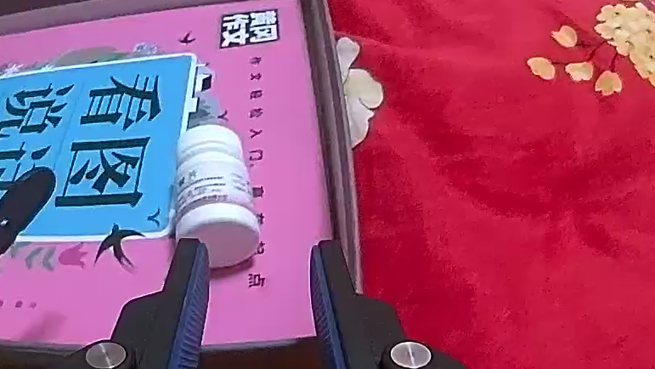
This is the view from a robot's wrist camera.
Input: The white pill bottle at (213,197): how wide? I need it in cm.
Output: 2.5cm
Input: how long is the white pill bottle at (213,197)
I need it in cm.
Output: 5.1cm
